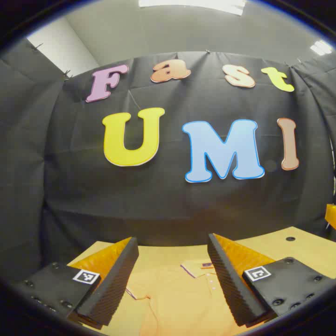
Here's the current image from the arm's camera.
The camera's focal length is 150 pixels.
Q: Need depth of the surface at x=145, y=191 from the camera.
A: ~720 mm.
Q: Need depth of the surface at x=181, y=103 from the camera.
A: ~792 mm.
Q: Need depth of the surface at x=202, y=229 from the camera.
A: ~675 mm.
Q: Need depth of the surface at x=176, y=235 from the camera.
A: ~679 mm.
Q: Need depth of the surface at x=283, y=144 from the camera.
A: ~688 mm.
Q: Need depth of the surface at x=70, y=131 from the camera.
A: ~838 mm.
